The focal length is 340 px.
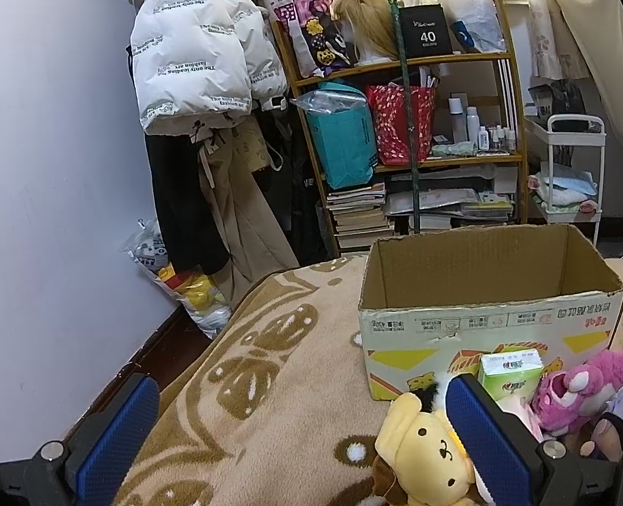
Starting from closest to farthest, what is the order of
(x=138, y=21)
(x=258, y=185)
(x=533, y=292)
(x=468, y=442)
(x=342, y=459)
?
1. (x=468, y=442)
2. (x=342, y=459)
3. (x=533, y=292)
4. (x=138, y=21)
5. (x=258, y=185)

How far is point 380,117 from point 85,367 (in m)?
1.22

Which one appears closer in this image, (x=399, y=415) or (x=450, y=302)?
(x=399, y=415)

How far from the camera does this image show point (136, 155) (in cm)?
109.1

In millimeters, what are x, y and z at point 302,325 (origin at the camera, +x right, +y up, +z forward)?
(-13, -100, 463)

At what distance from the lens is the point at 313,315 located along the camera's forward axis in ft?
1.56

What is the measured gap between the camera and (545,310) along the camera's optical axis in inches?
8.71

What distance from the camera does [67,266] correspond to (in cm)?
85.5

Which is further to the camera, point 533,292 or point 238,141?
point 238,141

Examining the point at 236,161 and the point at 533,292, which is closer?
the point at 533,292

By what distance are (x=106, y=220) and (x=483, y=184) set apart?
1.27 metres

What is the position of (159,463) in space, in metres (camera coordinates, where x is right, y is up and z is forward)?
(-0.170, -0.232, 0.301)

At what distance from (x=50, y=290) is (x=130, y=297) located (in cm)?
31.6

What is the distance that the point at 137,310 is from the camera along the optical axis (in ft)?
3.61

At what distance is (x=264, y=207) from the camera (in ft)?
3.61

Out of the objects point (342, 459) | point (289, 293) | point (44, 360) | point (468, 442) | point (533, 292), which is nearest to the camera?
point (468, 442)

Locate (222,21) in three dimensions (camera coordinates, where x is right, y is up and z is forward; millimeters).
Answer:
(-221, 603, 715)

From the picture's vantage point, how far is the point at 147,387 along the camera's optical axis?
0.304 feet

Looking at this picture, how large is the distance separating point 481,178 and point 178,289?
3.582 feet

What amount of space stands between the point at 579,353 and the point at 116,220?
1218 millimetres

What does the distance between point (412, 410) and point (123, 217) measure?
1.11 meters

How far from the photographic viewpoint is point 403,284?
0.40 meters

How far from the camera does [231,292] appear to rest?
1.17 m
